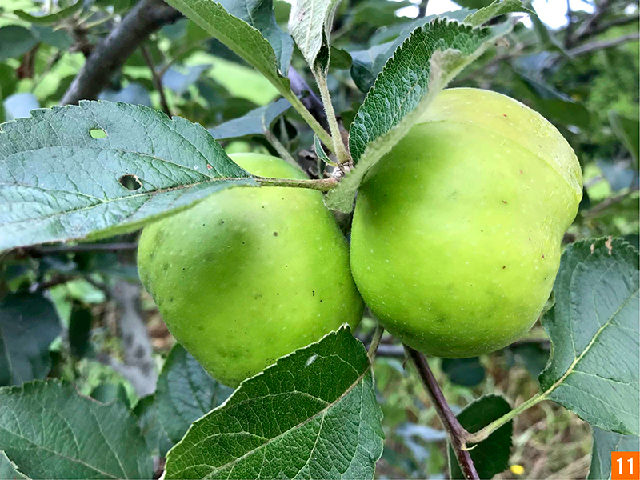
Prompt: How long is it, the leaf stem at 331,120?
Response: 1.2 inches

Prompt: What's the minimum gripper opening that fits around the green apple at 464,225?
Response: 3.1 inches

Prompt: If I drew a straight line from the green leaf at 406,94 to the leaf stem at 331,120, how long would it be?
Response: 1.2 inches

